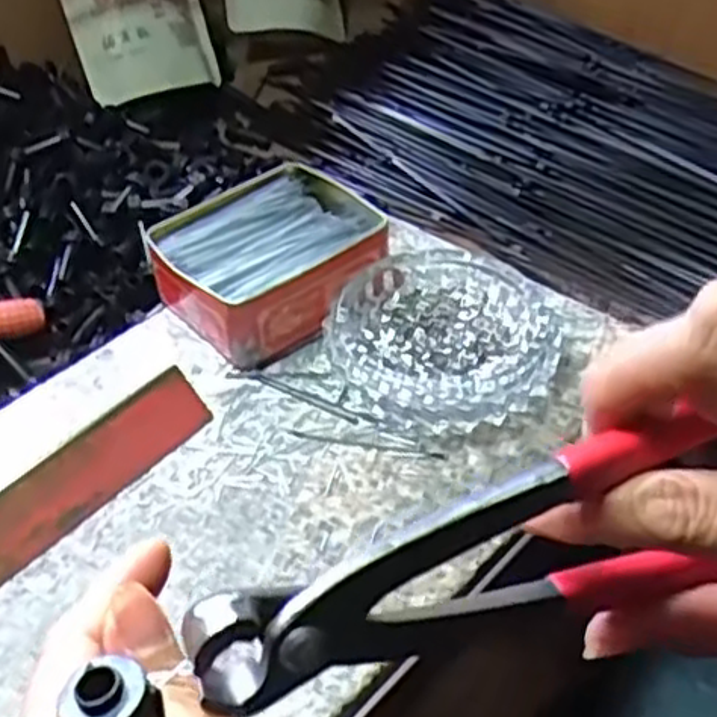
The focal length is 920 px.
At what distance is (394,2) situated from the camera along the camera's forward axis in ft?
2.994

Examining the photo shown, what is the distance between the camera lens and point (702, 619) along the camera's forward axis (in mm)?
237

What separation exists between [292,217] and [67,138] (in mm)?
218

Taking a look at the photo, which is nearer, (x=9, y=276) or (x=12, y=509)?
(x=12, y=509)

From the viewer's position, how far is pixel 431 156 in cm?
69.7

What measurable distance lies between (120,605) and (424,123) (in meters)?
0.575

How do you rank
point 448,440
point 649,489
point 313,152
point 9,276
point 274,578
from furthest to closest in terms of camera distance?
point 313,152, point 9,276, point 448,440, point 274,578, point 649,489

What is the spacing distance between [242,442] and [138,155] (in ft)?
0.868

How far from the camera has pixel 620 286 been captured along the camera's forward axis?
0.586 metres

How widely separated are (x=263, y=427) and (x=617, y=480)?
0.969 ft

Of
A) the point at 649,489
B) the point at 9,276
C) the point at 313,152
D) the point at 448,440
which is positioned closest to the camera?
the point at 649,489

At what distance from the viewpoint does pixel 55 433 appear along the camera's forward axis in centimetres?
50.1

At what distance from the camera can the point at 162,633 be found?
8.87 inches

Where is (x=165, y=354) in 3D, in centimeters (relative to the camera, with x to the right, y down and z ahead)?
(-11.4, -0.2, 54.3)

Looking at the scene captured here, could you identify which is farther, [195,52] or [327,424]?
[195,52]

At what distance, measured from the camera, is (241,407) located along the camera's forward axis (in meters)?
0.506

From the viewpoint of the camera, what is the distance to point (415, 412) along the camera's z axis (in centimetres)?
47.3

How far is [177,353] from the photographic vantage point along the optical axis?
0.544m

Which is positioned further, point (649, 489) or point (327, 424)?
point (327, 424)

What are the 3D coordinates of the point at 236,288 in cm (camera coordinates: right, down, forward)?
(-6.9, -4.0, 52.1)

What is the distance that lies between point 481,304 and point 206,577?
22.7 centimetres

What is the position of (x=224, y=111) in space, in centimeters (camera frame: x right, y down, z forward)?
(-11.8, -21.7, 79.9)

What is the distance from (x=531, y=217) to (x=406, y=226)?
87 millimetres
